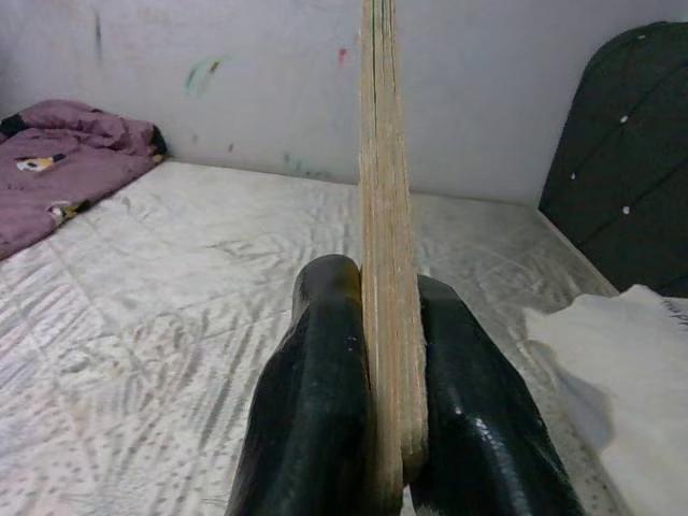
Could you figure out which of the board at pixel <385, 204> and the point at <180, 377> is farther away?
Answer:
The point at <180, 377>, it's more distant.
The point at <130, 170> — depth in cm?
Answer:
Approximately 127.0cm.
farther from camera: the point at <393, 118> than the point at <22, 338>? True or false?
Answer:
false
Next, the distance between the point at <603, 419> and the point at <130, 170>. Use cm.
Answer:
approx 128.3cm
